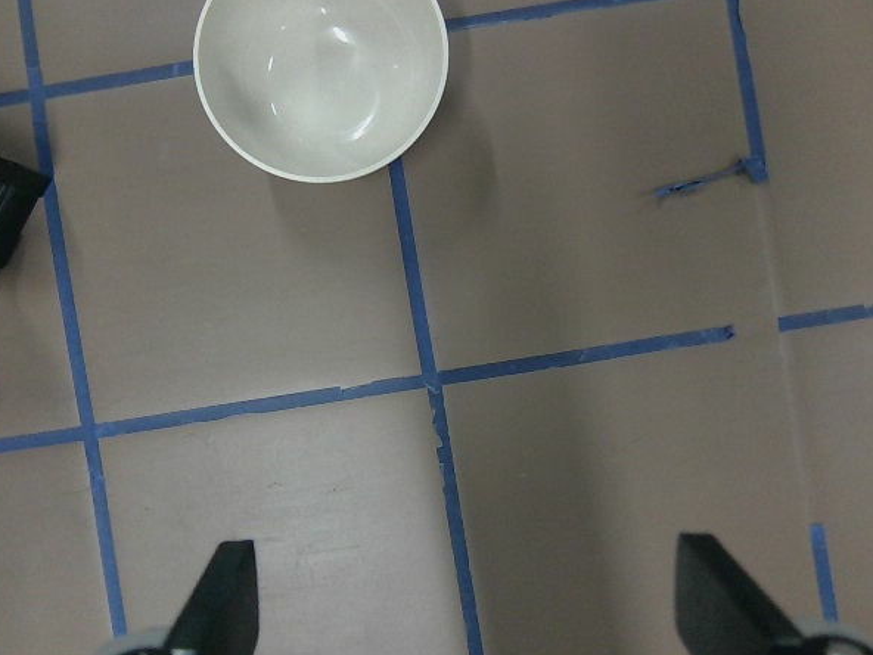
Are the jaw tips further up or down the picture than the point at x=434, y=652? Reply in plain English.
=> The jaw tips are further up in the picture.
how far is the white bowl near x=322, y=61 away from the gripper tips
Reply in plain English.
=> Distance is 0.379m.
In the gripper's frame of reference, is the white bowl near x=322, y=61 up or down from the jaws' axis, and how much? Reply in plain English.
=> Move the gripper 0.187m up.
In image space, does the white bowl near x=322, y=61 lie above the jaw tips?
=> Yes.
